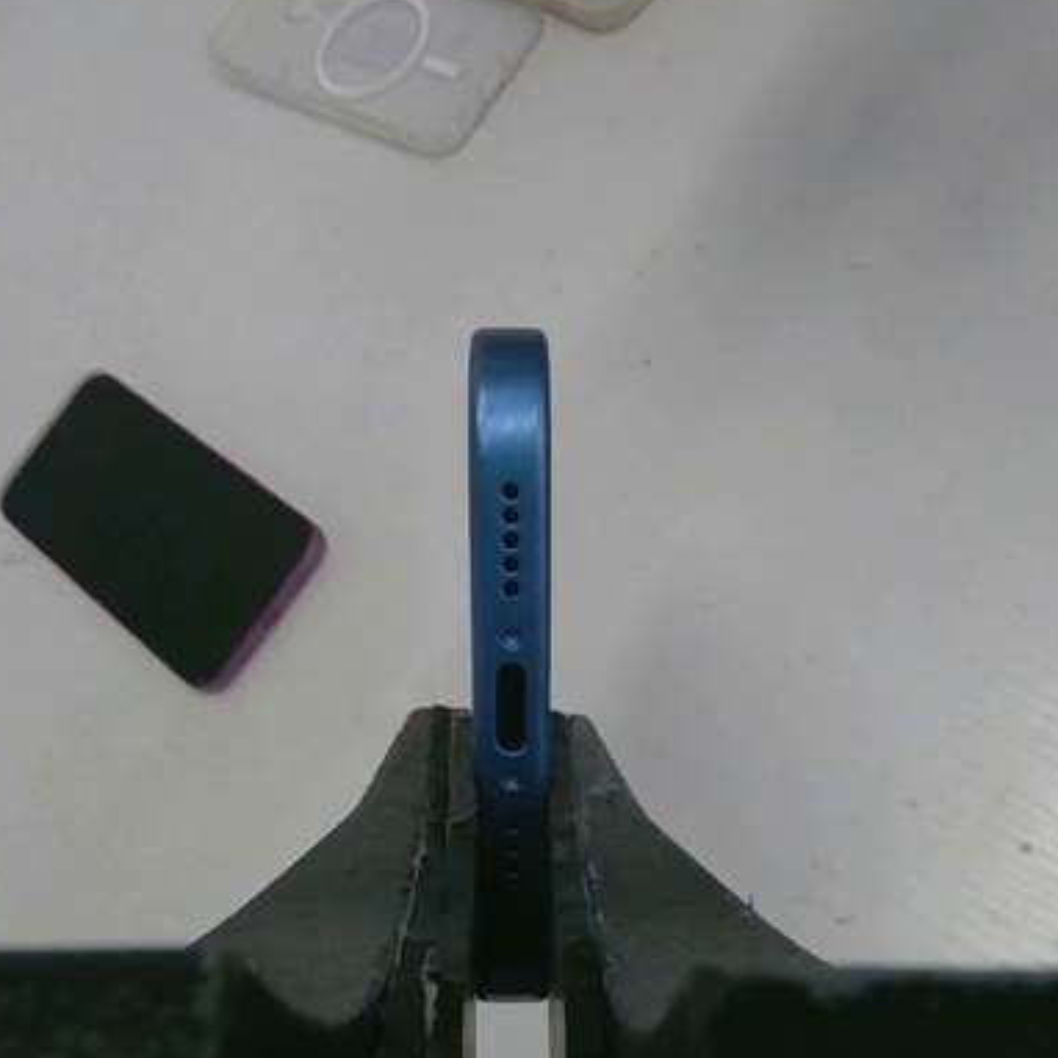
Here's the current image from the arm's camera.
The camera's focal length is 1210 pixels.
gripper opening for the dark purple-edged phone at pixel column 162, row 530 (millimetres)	69
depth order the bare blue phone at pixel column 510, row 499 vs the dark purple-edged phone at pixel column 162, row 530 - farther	dark purple-edged phone
